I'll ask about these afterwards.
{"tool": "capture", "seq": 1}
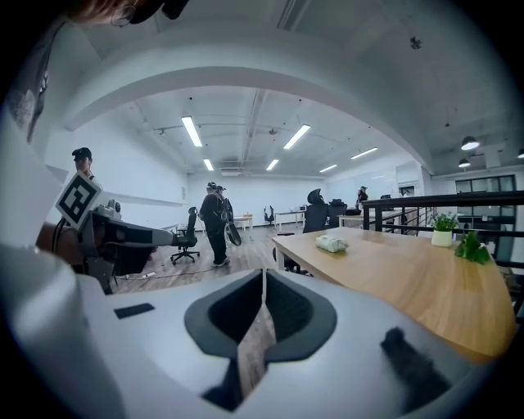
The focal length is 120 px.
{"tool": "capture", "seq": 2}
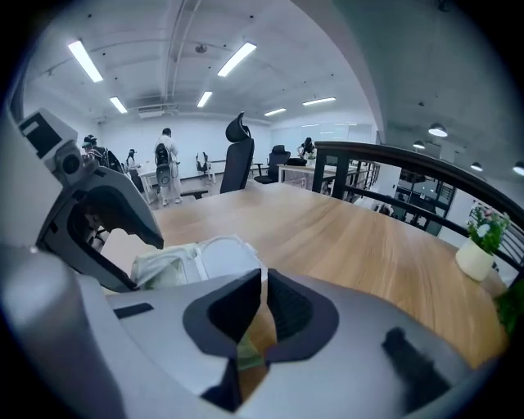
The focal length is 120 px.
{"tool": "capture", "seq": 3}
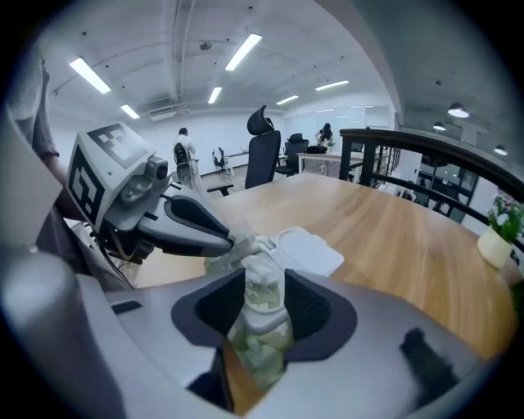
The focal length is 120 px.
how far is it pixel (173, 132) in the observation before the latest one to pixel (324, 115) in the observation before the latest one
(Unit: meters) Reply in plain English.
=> The Euclidean distance from pixel (173, 132) in the observation before the latest one to pixel (324, 115) in the observation before the latest one measures 5.95m.
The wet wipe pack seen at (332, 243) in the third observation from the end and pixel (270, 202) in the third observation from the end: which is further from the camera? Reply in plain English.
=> Of the pair the wet wipe pack seen at (332, 243) in the third observation from the end and pixel (270, 202) in the third observation from the end, the one farther out is pixel (270, 202) in the third observation from the end.
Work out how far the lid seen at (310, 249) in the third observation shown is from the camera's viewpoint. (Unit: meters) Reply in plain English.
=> Seen from the camera, the lid seen at (310, 249) in the third observation shown lies at a depth of 0.16m.
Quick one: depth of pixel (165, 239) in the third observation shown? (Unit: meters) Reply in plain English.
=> Relative to the camera, pixel (165, 239) in the third observation shown sits at a depth of 0.10m.
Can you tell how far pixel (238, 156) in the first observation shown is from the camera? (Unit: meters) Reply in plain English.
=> Pixel (238, 156) in the first observation shown lies at roughly 5.13m from the camera.
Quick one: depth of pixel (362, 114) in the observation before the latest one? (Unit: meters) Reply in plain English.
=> Relative to the camera, pixel (362, 114) in the observation before the latest one sits at a depth of 3.03m.
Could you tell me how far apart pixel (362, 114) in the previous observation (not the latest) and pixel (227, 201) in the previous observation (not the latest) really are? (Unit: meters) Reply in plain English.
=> distance from pixel (362, 114) in the previous observation (not the latest) to pixel (227, 201) in the previous observation (not the latest) is roughly 5.49m
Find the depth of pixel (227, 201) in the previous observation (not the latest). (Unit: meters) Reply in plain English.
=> The distance between the lens and pixel (227, 201) in the previous observation (not the latest) is 0.46m.
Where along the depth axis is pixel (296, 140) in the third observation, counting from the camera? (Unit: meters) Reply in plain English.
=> Seen from the camera, pixel (296, 140) in the third observation lies at a depth of 2.43m.
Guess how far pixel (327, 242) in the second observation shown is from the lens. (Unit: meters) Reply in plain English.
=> The camera is separated from pixel (327, 242) in the second observation shown by 0.25m.
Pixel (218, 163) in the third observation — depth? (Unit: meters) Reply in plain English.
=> The distance from the camera to pixel (218, 163) in the third observation comes out to 4.91m.
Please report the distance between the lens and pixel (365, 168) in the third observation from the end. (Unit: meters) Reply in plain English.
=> Pixel (365, 168) in the third observation from the end sits 4.55m from the camera.
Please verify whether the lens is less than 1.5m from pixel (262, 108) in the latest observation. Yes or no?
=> Yes
